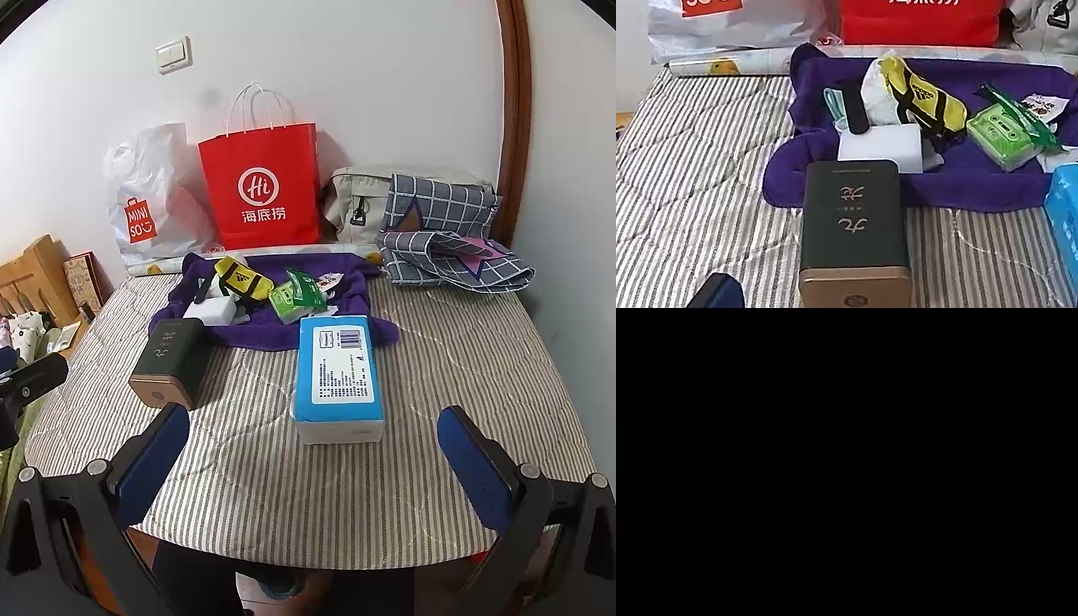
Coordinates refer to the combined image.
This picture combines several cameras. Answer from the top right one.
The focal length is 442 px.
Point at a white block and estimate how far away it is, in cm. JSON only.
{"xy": [883, 147], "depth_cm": 42.0}
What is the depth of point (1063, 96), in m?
0.522
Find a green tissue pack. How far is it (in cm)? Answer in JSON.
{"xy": [1001, 147], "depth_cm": 44.6}
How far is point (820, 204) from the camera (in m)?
0.339
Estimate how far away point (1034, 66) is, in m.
0.564
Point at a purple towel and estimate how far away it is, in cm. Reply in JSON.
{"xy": [962, 187], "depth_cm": 40.8}
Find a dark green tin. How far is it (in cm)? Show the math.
Position in the image: (855, 240)
Edges: (800, 242), (907, 240)
Span in pixels = √((907 − 800)² + (242 − 240)²) = 107 px
Physical span ≈ 7.8 cm
Distance from the camera = focal length × physical span ÷ span in pixels = 442 × 7.8 ÷ 107 = 32.2 cm
